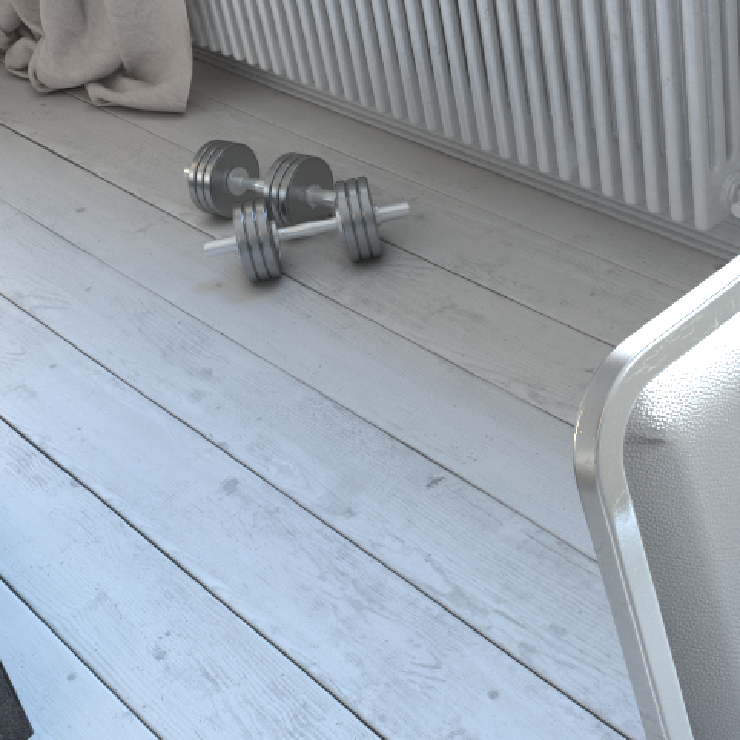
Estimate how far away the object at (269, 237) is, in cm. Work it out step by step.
Edge pixels: (203, 251), (409, 208)
Real size ≈ 33.1 cm
Size in pixels = sqrt((409 - 203)^2 + (251 - 208)^2) = 210 px
Focal length ≈ 1360 px
Distance from the camera = focal length * real size / size in pixels = 1360 * 33.1 / 210 = 214.4 cm
